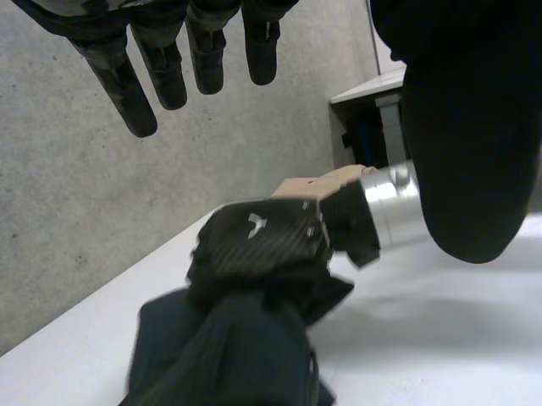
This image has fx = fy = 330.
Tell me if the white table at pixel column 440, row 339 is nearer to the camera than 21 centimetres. no
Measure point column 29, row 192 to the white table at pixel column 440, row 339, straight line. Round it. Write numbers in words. sixty-seven centimetres
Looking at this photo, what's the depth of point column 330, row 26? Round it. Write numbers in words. one hundred seventy-eight centimetres
